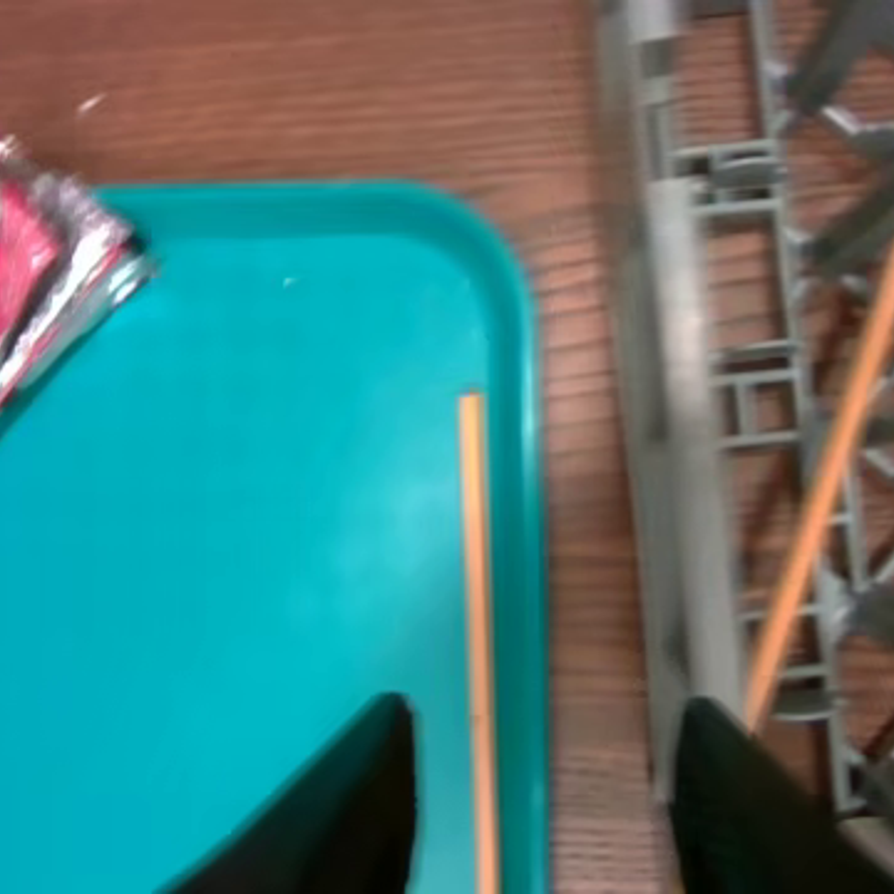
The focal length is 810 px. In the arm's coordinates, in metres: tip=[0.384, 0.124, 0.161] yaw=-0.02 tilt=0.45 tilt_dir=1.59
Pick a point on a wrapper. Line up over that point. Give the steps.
Wrapper: at (21, 269)
Going straight down, the gripper lands at: (555, 562)
Offset right in the picture ≈ -0.163 m
Offset up in the picture ≈ 0.091 m
Picture right, in the arm's axes = (cos(yaw), sin(yaw)) = (cos(-0.02), sin(-0.02)) = (1.000, -0.020)
Picture up, in the arm's axes = (-sin(yaw), cos(yaw)) = (0.020, 1.000)
Move = offset right · picture right + offset up · picture up = -0.163 · (1.000, -0.020) + 0.091 · (0.020, 1.000) = (-0.161, 0.094) m
Goal = tip + move = (0.384, 0.124) + (-0.161, 0.094) = (0.223, 0.218) m
Distance to move = √((-0.161)² + 0.094²) = 0.186 m
Lined up to begin with (within 0.02 m)? 0.186 ≥ 0.02, so no
